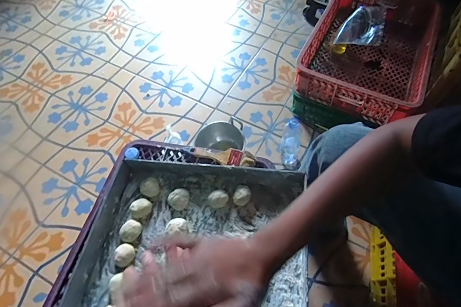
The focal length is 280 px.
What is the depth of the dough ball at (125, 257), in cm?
59.8
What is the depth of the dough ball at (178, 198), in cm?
66.0
